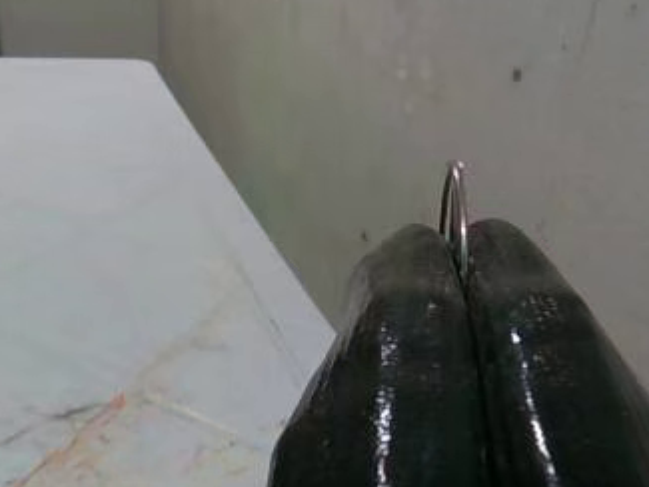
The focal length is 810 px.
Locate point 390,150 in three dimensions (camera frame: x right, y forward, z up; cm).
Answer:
(5.2, 63.5, 7.3)

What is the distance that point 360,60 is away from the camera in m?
0.696

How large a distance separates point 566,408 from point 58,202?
49.3 centimetres

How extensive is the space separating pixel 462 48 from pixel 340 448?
48.3 centimetres

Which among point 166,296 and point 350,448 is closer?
point 350,448

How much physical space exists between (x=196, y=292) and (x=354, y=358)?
0.356 m

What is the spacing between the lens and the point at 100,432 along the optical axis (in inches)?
12.14

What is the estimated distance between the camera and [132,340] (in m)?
0.370

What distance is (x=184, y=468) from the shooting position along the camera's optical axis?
29.3cm

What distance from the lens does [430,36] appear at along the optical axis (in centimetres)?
55.7

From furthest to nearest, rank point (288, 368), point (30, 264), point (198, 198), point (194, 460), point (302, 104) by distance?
point (302, 104) → point (198, 198) → point (30, 264) → point (288, 368) → point (194, 460)

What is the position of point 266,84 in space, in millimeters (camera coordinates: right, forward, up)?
(-65, 923, 181)

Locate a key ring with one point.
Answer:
[454, 198]

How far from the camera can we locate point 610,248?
15.00 inches

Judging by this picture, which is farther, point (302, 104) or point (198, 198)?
point (302, 104)

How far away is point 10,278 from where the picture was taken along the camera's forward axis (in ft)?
1.371

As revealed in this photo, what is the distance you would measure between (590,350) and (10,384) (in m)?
0.307

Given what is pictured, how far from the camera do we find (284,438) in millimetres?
67
